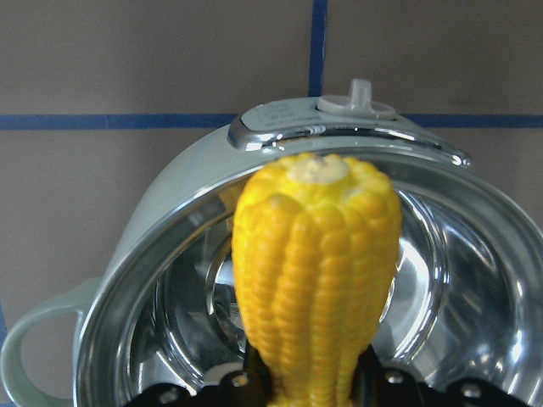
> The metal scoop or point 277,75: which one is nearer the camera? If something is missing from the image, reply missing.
missing
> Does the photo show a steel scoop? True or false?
False
> How far does the panel dial lie from the point of view of this shot? Use mm. No need to be exact. If something is missing from the image, reply missing.
180 mm
